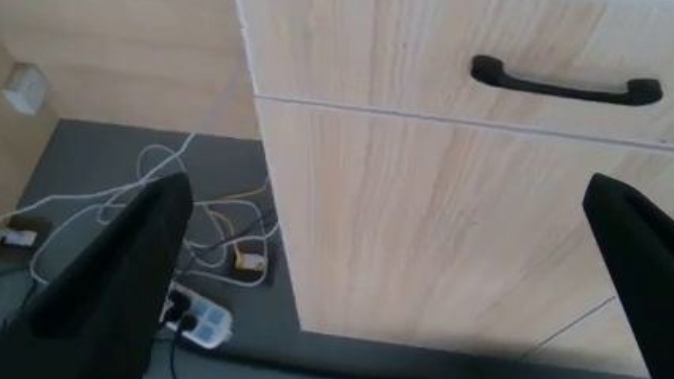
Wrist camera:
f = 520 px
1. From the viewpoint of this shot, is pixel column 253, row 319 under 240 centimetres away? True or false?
True
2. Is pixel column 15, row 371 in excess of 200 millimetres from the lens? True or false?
False
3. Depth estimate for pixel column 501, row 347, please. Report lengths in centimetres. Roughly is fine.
It's 95 centimetres away.
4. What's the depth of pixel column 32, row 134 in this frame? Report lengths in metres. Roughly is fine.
It's 1.20 metres away.
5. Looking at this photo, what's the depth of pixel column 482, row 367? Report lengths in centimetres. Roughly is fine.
Pixel column 482, row 367 sits about 104 centimetres away.
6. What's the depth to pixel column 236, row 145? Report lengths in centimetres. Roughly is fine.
I'd say 124 centimetres.
